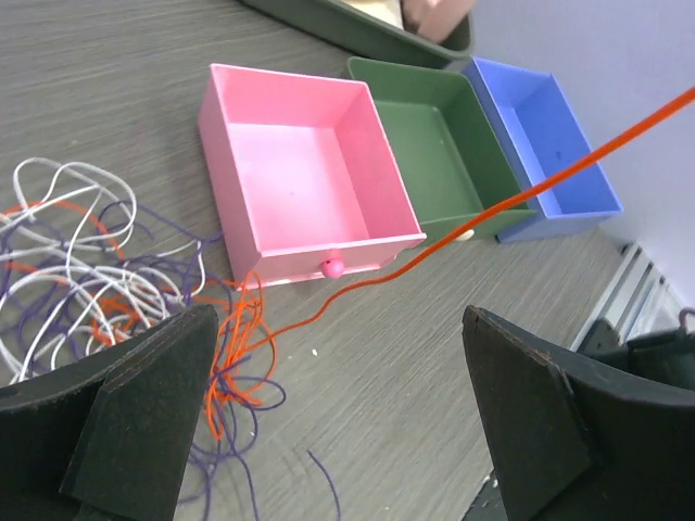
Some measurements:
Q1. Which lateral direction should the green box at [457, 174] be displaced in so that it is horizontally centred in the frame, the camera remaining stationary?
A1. left

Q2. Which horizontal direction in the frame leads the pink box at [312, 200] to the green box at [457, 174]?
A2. right

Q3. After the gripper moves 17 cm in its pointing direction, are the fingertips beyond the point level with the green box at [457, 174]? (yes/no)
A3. No.

